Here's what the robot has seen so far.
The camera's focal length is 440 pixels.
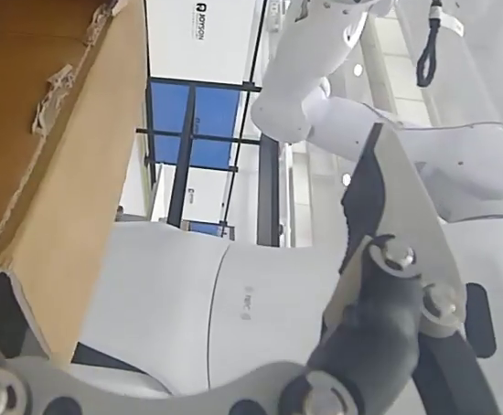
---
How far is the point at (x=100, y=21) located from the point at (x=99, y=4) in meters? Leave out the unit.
0.021
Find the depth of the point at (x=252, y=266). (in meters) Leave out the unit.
0.577
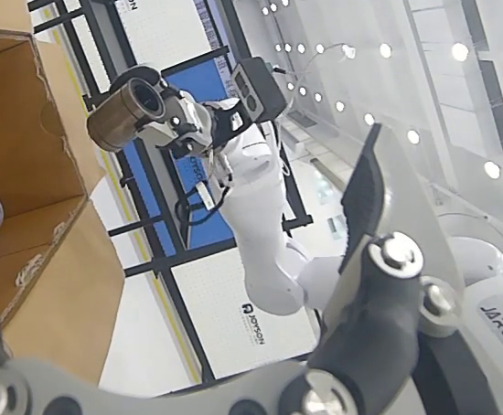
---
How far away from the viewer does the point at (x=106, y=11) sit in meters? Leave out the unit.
1.147
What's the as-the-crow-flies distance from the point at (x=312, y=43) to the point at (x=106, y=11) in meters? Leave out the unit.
5.630
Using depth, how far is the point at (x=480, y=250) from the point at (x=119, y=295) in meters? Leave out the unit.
0.507
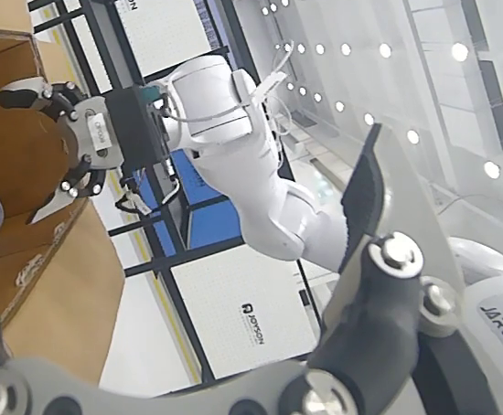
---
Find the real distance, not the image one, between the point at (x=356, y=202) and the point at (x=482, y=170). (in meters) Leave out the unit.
6.263
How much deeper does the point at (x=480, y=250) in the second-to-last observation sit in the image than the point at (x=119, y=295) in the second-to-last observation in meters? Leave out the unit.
0.141
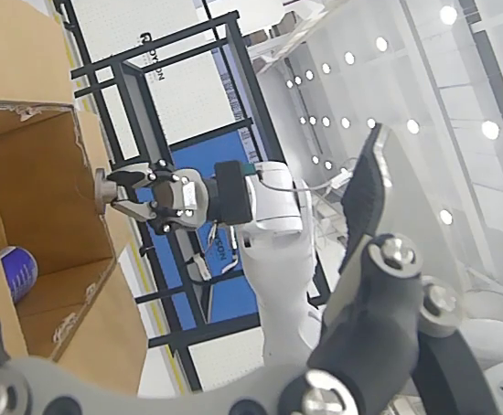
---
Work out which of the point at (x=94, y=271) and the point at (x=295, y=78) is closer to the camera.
point at (x=94, y=271)
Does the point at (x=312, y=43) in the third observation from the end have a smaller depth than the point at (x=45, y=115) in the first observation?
No.
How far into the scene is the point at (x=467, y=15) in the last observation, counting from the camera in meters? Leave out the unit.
4.870
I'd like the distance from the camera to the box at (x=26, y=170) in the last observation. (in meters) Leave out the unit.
0.591
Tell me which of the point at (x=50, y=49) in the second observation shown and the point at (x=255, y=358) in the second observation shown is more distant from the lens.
point at (x=255, y=358) in the second observation shown
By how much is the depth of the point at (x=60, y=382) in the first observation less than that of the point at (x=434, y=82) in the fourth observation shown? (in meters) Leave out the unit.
5.429
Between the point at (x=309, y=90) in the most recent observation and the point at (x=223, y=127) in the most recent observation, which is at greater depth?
point at (x=309, y=90) in the most recent observation
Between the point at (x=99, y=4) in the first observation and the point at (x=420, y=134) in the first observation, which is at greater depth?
point at (x=420, y=134) in the first observation
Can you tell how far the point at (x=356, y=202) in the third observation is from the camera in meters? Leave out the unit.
0.116
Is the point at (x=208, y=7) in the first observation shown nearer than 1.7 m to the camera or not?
No.
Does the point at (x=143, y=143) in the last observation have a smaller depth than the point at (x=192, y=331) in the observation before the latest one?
Yes.
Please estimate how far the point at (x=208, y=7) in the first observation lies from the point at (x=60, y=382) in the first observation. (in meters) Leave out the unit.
3.718
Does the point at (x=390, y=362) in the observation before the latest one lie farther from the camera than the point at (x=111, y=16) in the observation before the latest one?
No.
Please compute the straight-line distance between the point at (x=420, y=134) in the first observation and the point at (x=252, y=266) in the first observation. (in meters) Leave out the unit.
0.286
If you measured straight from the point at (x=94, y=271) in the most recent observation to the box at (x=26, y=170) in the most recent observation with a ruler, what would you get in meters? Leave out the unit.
0.179
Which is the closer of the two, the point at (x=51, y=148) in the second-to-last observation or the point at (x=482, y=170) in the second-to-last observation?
point at (x=51, y=148) in the second-to-last observation
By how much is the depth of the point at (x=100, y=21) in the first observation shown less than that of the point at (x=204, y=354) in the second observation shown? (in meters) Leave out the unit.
3.695
